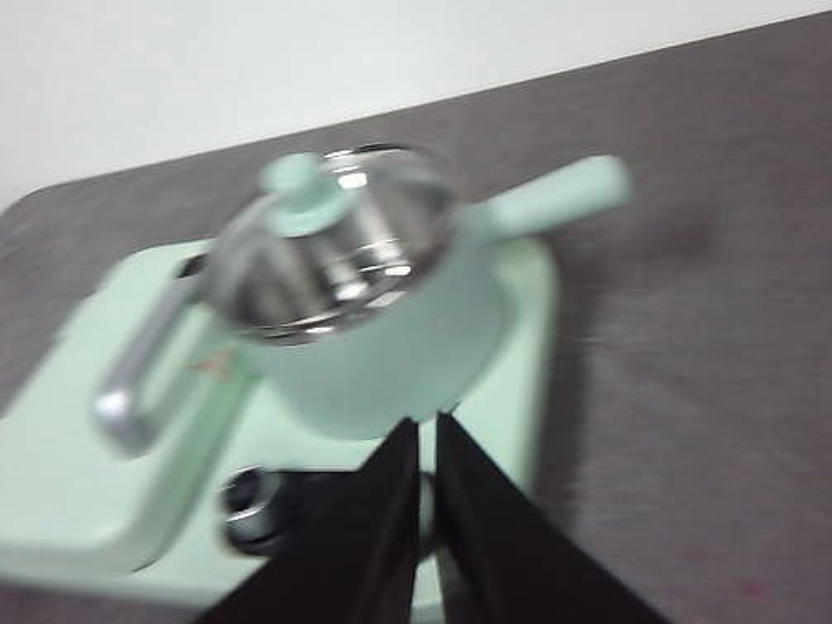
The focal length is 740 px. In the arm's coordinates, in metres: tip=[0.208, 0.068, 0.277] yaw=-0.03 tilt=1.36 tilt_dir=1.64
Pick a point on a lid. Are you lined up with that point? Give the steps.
Lid: at (346, 227)
Spot straight below the gripper: below the picture
Gap right in the picture ≈ -0.085 m
Gap up in the picture ≈ 0.253 m
Picture right, in the arm's axes = (cos(yaw), sin(yaw)) = (cos(-0.03), sin(-0.03)) = (1.000, -0.030)
Picture up, in the arm's axes = (-sin(yaw), cos(yaw)) = (0.030, 1.000)
Move = gap right × picture right + gap up × picture up = -0.085 × (1.000, -0.030) + 0.253 × (0.030, 1.000) = (-0.077, 0.256) m
Target = tip + move = (0.208, 0.068) + (-0.077, 0.256) = (0.131, 0.324) m
Distance to move = √((-0.077)² + 0.256²) = 0.267 m
Lined up (within 0.02 m)? 0.267 ≥ 0.02, so no
